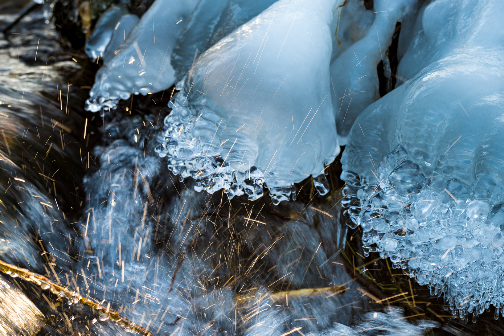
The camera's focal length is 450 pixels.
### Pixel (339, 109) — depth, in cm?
around 39.7 cm

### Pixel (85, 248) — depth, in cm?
around 38.0 cm

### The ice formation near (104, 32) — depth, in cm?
around 54.5 cm

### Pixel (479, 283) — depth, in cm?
around 33.0 cm

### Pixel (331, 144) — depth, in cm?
around 38.7 cm

